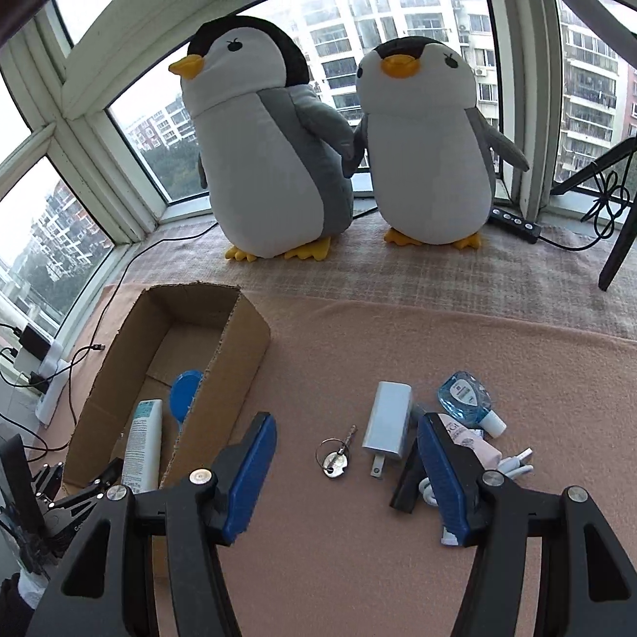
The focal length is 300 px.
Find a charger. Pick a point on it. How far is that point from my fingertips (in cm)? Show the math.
Where the fingertips would meet: pixel (348, 424), depth ≈ 12.9 cm
Charger: pixel (386, 422), depth ≈ 18.4 cm
Ahead = object depth - fingertip depth = 18.4 - 12.9 = 5.5 cm
Right of the fingertips ≈ 2.5 cm
Down from the fingertips ≈ 1.5 cm
Total distance = sqrt(ahead^2 + right^2 + down^2) = sqrt(5.5^2 + 2.5^2 + 1.5^2) = 6.2 cm
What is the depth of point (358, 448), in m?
0.213
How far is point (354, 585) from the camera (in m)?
0.158
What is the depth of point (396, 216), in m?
0.280
